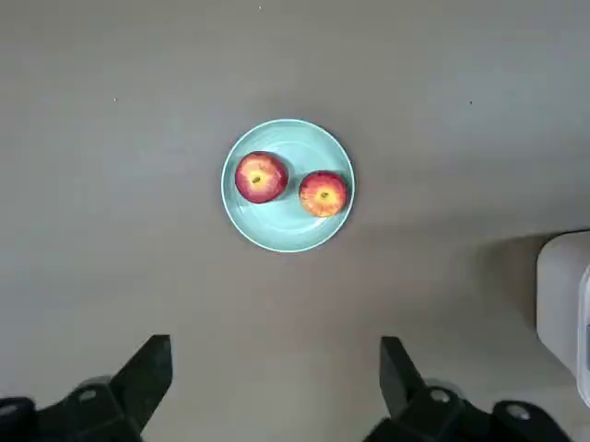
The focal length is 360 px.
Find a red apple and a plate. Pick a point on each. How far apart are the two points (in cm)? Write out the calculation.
Red apple: pixel (261, 175), depth ≈ 48.9 cm
Plate: pixel (277, 226), depth ≈ 56.4 cm
Gap across the image ≈ 7.2 cm
Depth gap = 56.4 − 48.9 = 7.5 cm
Distance = √(gap across the image² + depth gap²) = √(7.2² + 7.5²) = 10.4 cm
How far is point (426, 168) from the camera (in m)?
0.545
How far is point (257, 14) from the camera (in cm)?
51.6
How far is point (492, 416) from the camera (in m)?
0.094
